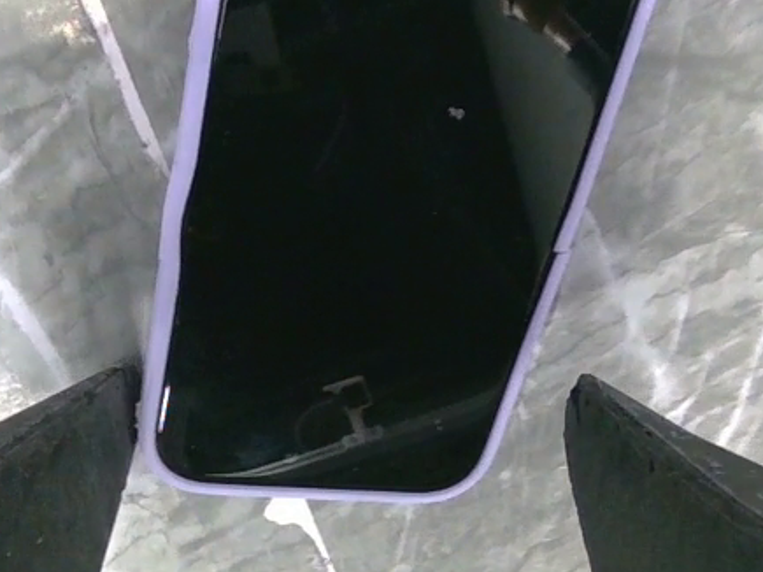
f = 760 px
- is the phone located at (407, 169) left of the jaws
(A) No
(B) Yes
- (A) No
- would 0.016 m of forward travel leave the gripper short of the phone located at (407, 169)
(A) Yes
(B) No
- (A) Yes
